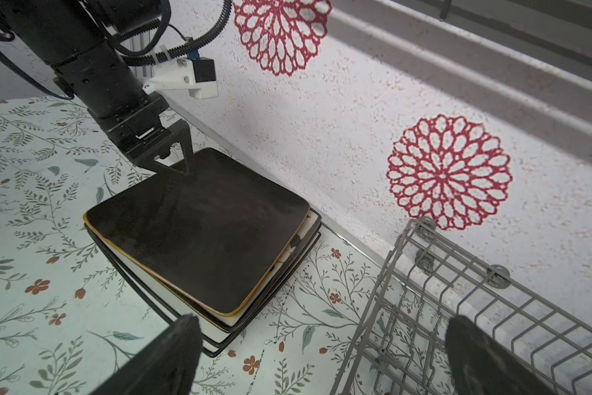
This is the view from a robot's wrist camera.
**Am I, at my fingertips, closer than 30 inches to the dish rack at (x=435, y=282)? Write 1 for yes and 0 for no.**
1

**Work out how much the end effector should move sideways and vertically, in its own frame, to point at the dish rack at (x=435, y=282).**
7.4 inches to the right, 9.6 inches down

